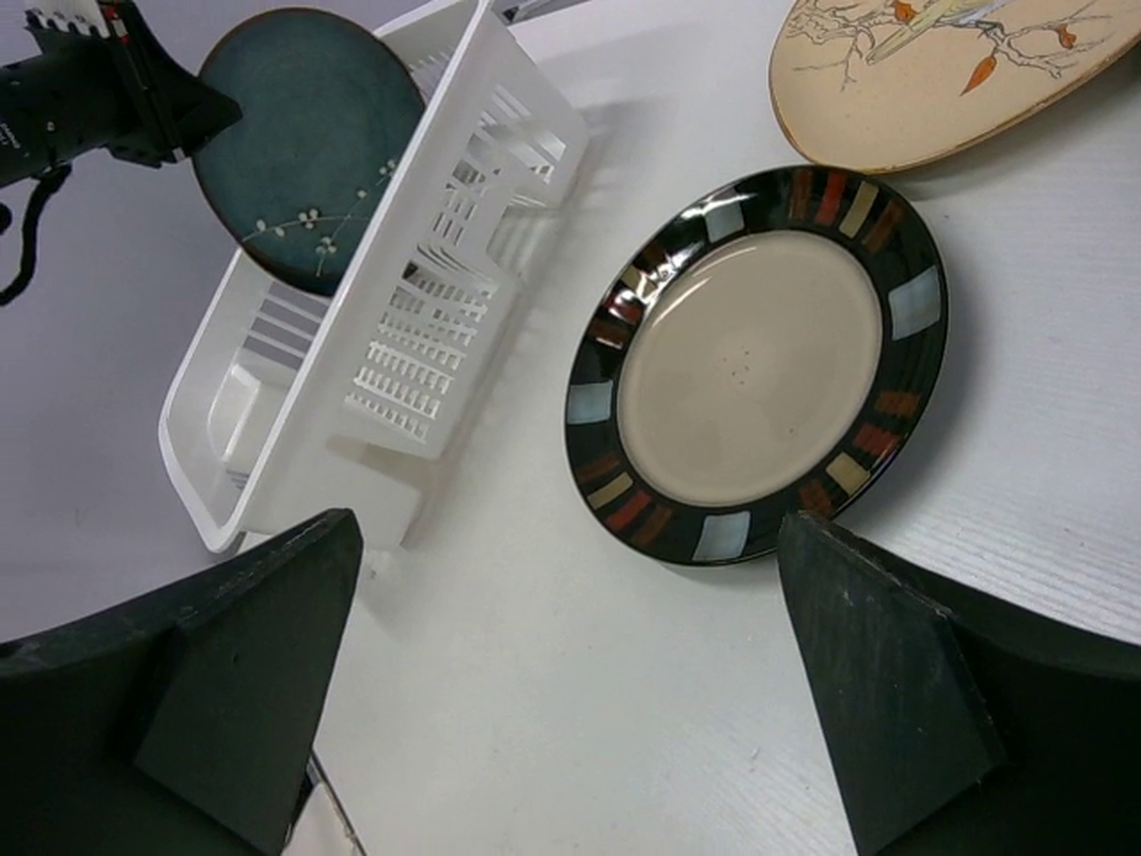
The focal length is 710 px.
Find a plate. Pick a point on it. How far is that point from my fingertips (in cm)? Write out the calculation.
Where the fingertips would meet: at (564, 523), depth ≈ 14.9 cm
Plate: at (758, 361), depth ≈ 36.8 cm
Forward = object depth - fingertip depth = 36.8 - 14.9 = 21.9 cm
Right of the fingertips ≈ 10.2 cm
Down from the fingertips ≈ -5.4 cm
Total distance = √(forward² + right² + down²) = √(21.9² + 10.2² + (-5.4)²) = 24.8 cm
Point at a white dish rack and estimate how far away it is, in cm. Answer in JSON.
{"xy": [298, 384], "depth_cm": 44.1}
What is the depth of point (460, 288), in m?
0.508
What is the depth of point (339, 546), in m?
0.137
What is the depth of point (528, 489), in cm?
47.4
